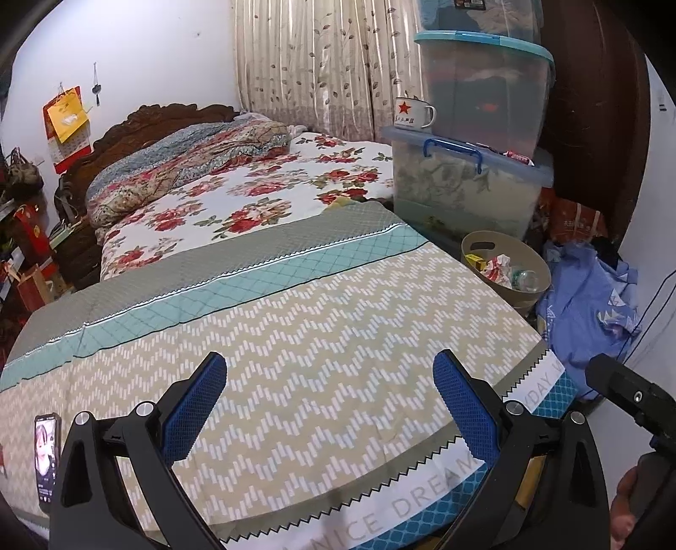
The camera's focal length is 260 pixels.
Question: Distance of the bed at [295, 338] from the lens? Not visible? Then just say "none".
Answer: 12.4 inches

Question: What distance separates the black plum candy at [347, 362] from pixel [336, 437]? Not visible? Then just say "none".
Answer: none

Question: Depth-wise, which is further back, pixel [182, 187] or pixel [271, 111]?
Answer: pixel [271, 111]

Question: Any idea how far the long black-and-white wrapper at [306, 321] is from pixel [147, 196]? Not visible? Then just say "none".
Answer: none

